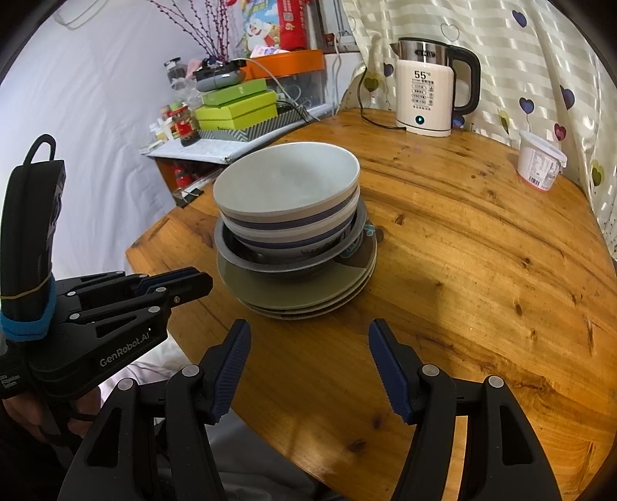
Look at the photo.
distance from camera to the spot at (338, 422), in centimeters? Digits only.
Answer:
13.9
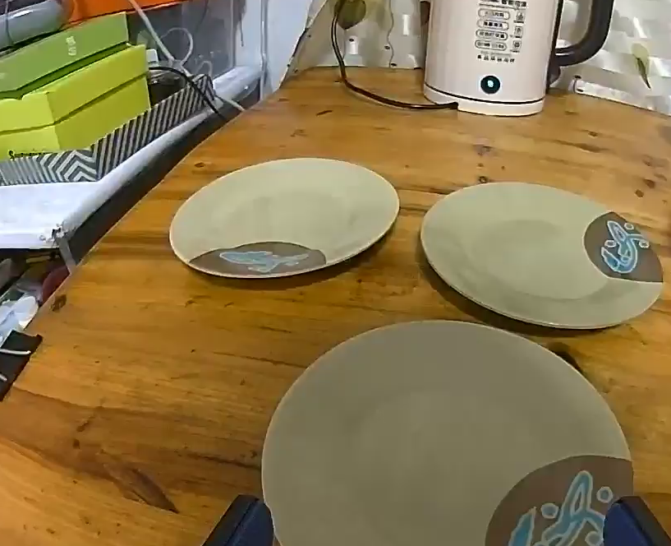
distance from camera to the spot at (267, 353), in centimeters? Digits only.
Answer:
25.4
